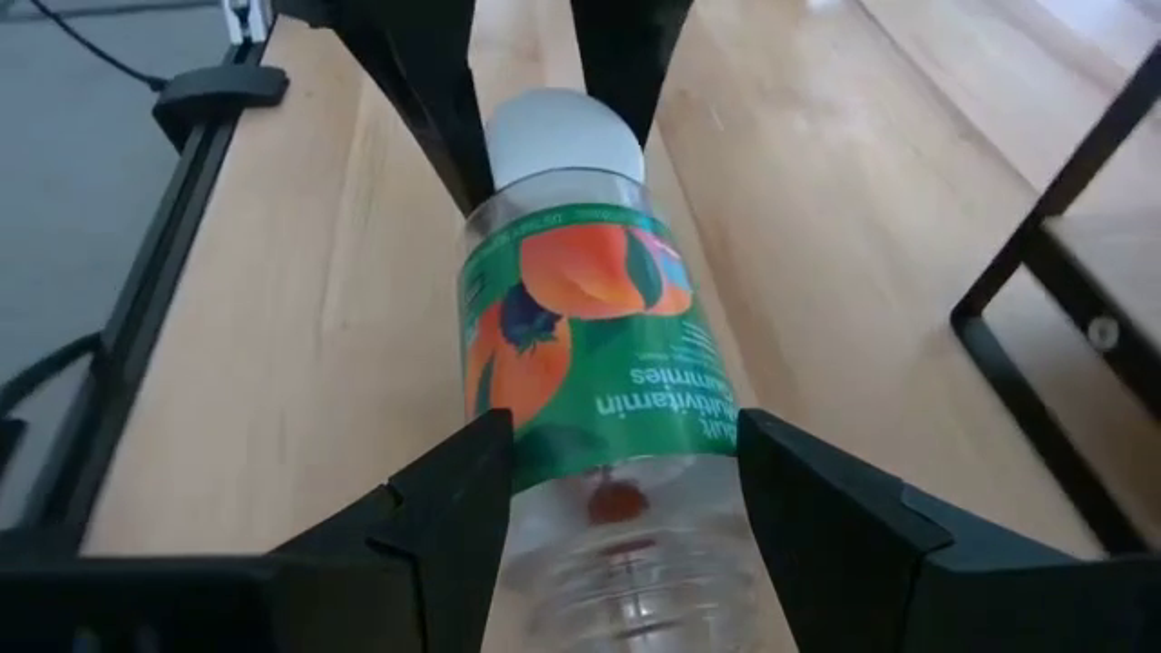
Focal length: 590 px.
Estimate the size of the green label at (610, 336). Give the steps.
Actual span ≈ 5.2 cm
Endpoints: (464, 361), (705, 320)
Apparent span = √((705 − 464)² + (361 − 320)²) = 244 px
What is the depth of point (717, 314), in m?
0.20
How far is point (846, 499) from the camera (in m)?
0.07
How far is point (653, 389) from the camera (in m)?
0.11
